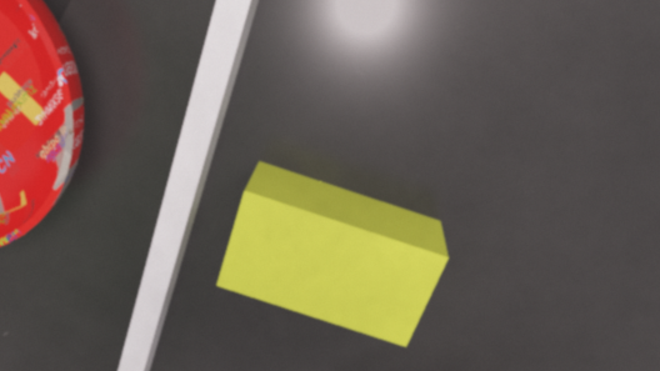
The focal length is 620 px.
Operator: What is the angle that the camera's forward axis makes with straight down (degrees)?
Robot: Approx. 23°
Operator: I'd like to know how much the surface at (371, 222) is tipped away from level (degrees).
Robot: Approx. 90°
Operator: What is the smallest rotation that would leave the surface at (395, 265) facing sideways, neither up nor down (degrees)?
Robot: Approx. 90°
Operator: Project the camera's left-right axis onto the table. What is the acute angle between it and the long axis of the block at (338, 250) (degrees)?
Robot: Approx. 18°
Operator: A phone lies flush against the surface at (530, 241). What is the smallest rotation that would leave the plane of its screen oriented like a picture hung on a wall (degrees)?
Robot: Approx. 90°
